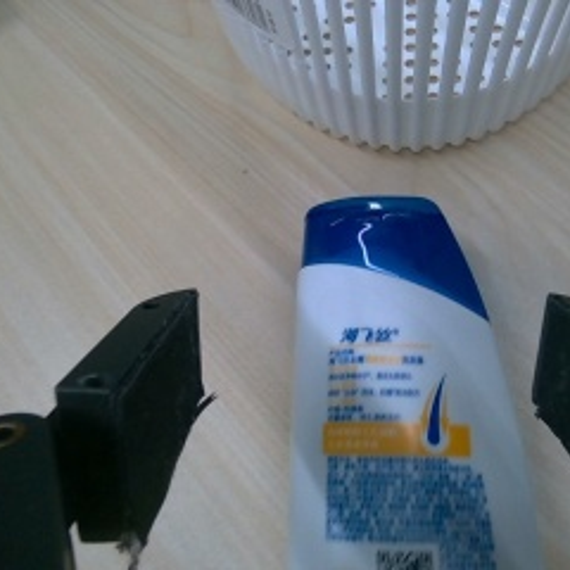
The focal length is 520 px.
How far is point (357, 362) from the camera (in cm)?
12.6
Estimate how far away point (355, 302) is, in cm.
13.3
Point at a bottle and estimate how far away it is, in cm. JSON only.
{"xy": [412, 488], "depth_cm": 11.4}
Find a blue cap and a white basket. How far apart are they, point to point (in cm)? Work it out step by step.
Blue cap: pixel (383, 233), depth ≈ 14.1 cm
White basket: pixel (407, 74), depth ≈ 15.1 cm
Gap across the image ≈ 4.9 cm
Depth gap = 15.1 - 14.1 = 1.0 cm
Straight-line distance = √(gap across the image² + depth gap²) = √(4.9² + 1.0²) = 5.0 cm
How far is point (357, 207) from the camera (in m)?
0.15
